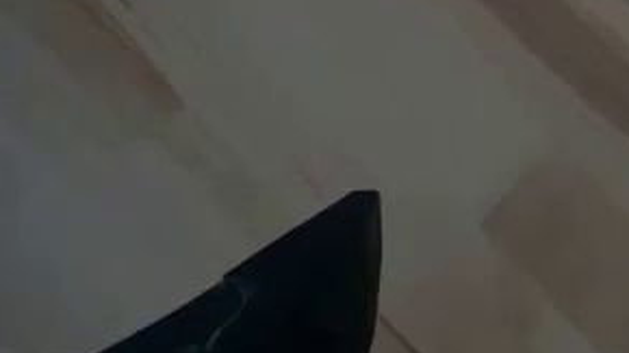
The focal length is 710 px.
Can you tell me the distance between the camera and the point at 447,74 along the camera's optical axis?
0.879 feet

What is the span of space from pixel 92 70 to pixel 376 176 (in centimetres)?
10.8

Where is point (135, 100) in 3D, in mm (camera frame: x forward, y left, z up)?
(267, 62, 28)

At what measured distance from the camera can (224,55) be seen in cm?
27.0

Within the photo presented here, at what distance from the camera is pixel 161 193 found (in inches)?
10.29

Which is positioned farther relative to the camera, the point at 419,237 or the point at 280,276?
the point at 419,237

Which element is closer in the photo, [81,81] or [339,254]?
[339,254]

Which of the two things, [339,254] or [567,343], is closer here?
[339,254]

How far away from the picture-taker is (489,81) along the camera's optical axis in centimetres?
26.7

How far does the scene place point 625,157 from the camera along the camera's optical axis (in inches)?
10.34

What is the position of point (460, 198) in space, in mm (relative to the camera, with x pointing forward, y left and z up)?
(261, -55, -8)

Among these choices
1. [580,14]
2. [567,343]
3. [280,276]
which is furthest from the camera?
[580,14]

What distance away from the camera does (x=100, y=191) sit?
0.26 m

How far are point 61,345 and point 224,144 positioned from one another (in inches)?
3.23

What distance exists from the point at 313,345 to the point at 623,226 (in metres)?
0.22

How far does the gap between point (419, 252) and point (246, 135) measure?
0.248ft

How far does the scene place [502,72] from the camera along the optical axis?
26.8 cm

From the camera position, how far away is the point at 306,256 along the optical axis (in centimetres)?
8.3

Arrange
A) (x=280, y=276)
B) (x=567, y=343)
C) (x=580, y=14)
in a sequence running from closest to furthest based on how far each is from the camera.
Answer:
1. (x=280, y=276)
2. (x=567, y=343)
3. (x=580, y=14)

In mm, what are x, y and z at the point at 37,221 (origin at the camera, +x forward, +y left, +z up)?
(260, 90, -14)

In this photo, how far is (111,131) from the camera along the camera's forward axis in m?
0.27

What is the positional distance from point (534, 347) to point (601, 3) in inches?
5.55

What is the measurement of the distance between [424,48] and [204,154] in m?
0.09
